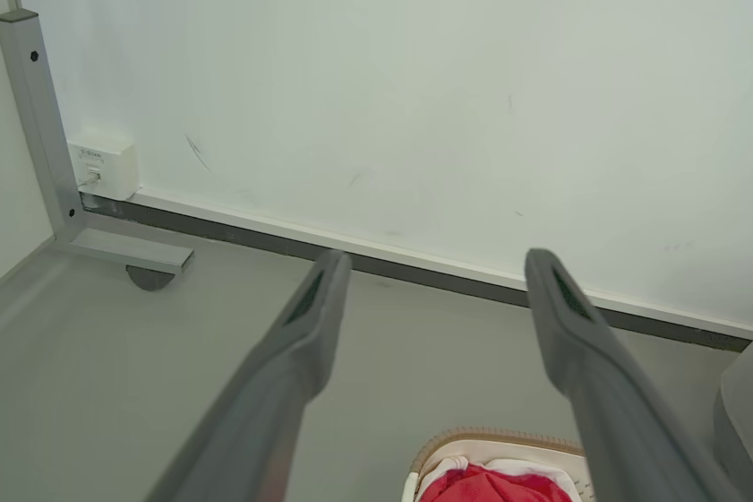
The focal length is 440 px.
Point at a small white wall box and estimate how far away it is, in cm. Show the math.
Pixel: (103, 167)
Edges: (103, 136), (103, 196)
Apparent size = 196 − 136 = 60 px
Physical size ≈ 10.0 cm
Depth = focal length × physical size ÷ apparent size = 440 × 10.0 ÷ 60 = 73.3 cm
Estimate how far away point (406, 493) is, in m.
0.378
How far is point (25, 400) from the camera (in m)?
0.512
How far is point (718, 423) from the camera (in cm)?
63.6
